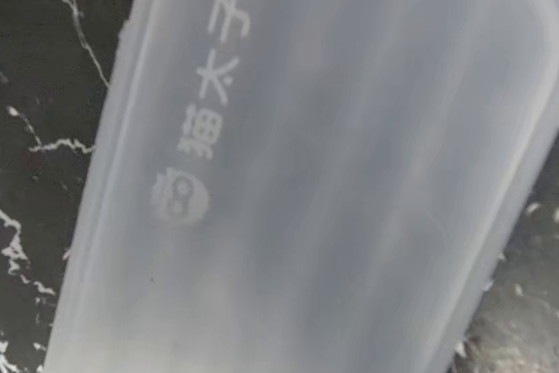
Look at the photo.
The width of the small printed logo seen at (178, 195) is 1.4cm.
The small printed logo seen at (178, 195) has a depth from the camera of 10.3cm.
